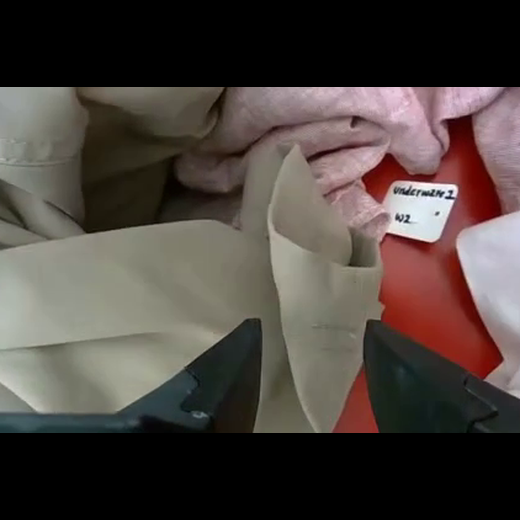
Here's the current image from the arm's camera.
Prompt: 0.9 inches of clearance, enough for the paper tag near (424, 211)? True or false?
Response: False

